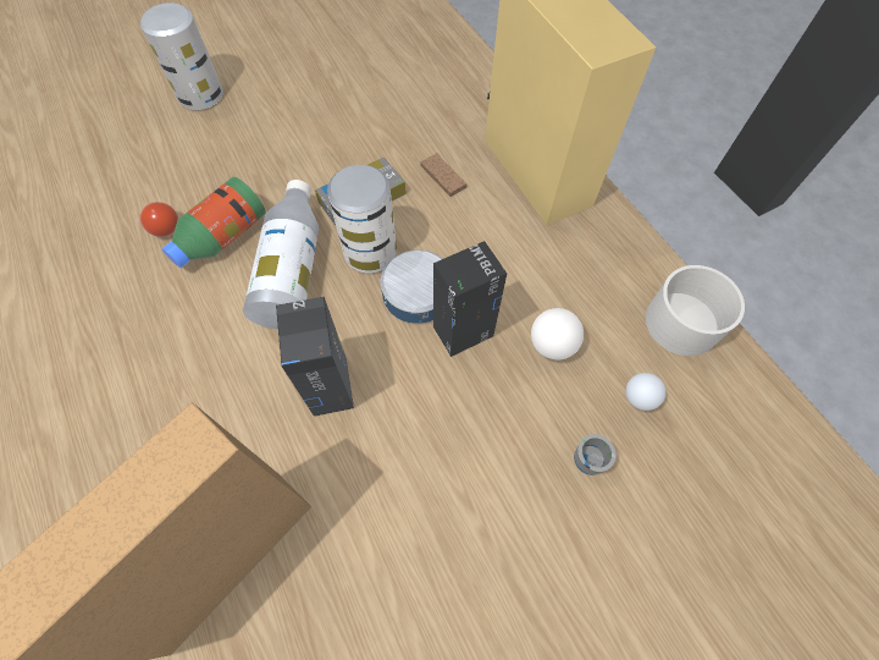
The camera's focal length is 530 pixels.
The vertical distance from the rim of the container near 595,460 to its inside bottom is 0.9 inches.
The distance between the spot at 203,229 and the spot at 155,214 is 3.0 inches.
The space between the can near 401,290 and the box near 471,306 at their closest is 0.3 inches.
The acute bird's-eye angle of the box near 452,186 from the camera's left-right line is 53°.
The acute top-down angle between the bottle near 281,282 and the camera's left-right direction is 88°.
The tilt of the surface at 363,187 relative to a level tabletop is 0°.
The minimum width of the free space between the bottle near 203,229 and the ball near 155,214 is 0.6 inches.
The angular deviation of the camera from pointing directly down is 27°.
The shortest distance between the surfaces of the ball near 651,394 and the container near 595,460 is 2.1 inches.
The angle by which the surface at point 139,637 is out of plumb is 0°.
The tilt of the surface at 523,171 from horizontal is 90°.
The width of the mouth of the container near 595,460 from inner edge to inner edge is 1.2 inches.
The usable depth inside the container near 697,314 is 2.1 inches.
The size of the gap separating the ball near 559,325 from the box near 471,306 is 1.6 inches.
